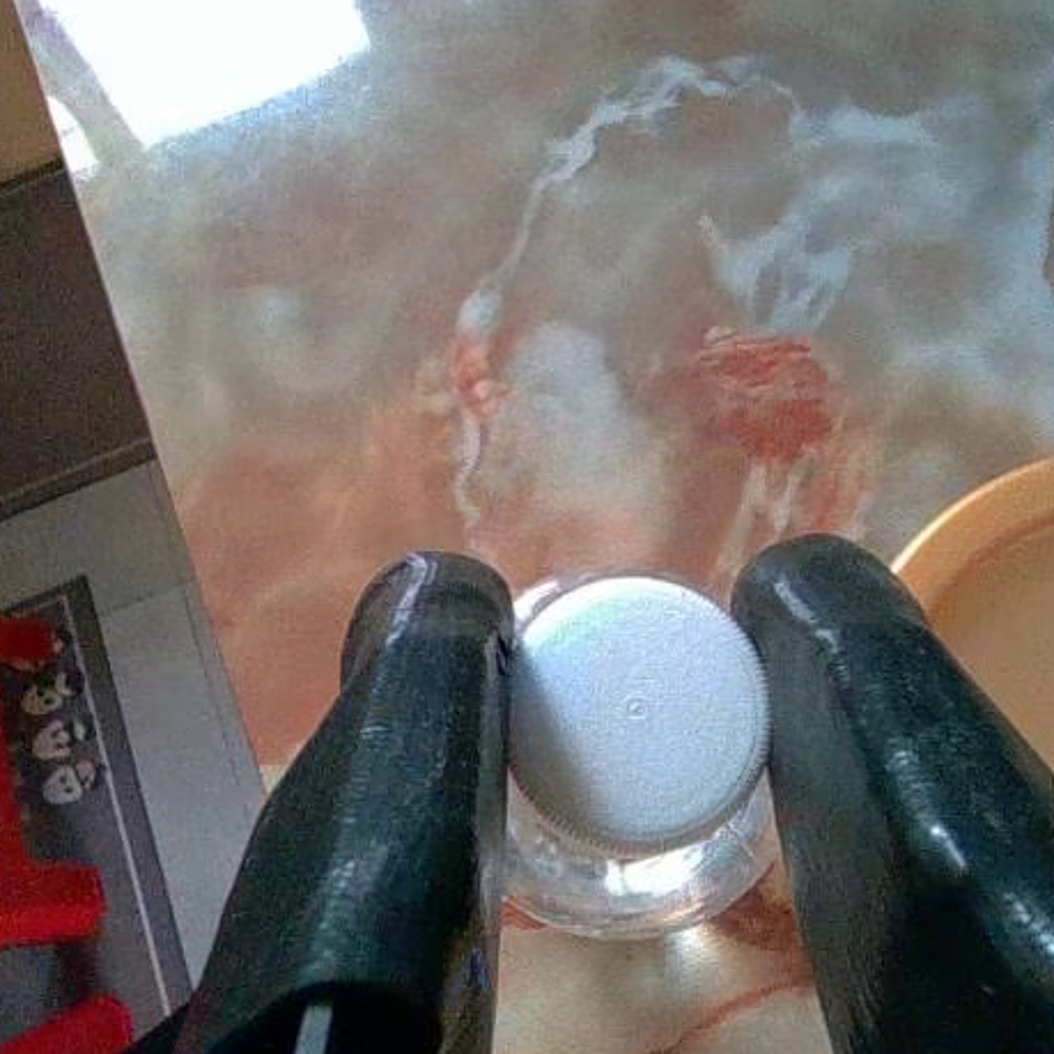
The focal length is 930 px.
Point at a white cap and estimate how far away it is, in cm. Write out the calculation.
Position in the image: (637, 740)
Opposite edges: (639, 577), (639, 855)
Size in the image = 855 - 577 = 278 px
True size: about 2.7 cm
Distance = focal length * true size / size in the image = 930 * 2.7 / 278 = 9.0 cm
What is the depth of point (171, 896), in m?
0.95
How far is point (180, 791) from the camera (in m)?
0.98
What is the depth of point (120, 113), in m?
0.30
